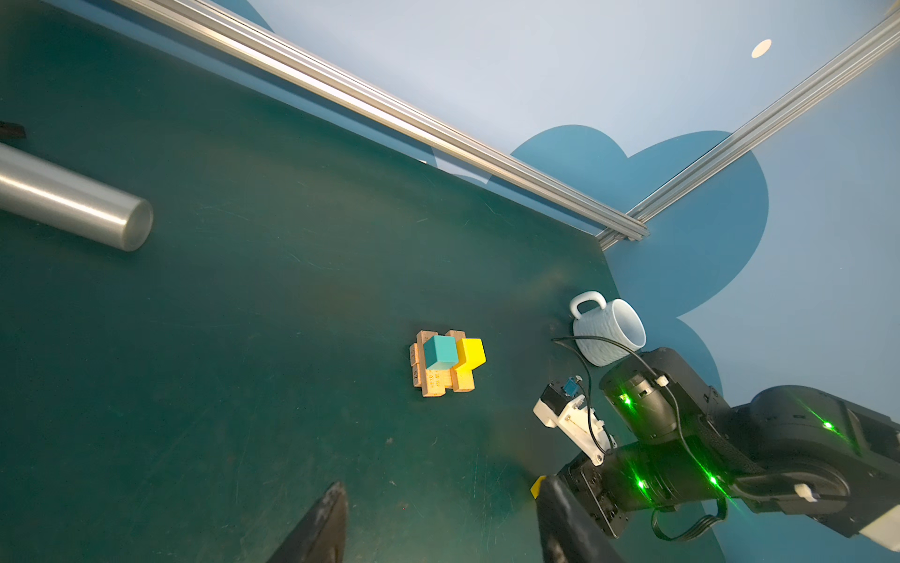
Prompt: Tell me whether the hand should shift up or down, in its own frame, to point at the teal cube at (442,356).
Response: down

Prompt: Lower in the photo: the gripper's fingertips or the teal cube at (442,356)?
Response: the gripper's fingertips

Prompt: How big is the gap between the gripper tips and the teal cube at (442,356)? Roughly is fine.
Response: 26 cm

